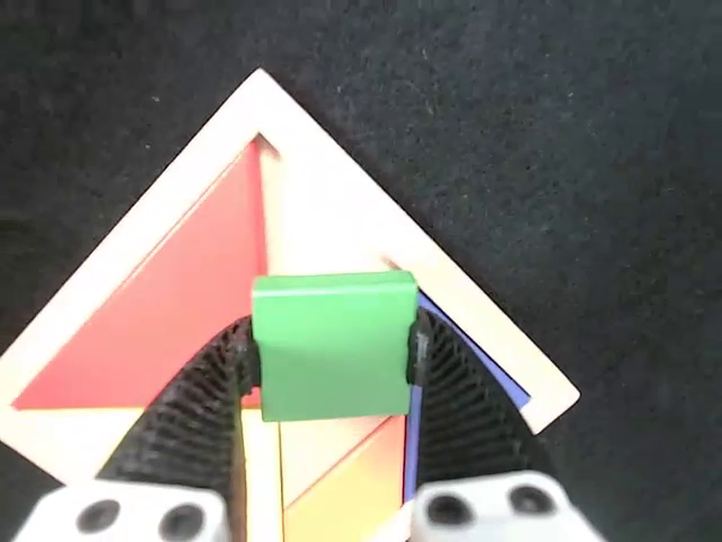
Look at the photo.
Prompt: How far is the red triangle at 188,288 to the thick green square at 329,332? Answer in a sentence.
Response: I'd say 0.042 m.

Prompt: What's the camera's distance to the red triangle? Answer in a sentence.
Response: The red triangle sits about 0.137 m away.

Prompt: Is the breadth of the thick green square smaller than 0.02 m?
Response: No.

